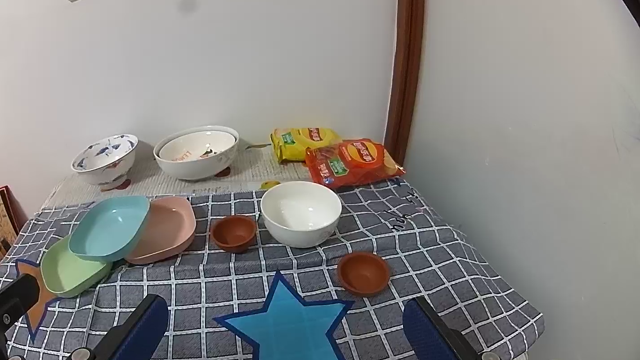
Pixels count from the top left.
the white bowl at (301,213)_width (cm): 11.8
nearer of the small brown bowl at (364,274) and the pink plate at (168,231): small brown bowl
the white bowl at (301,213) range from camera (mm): 461
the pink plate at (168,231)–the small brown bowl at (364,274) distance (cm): 32.3
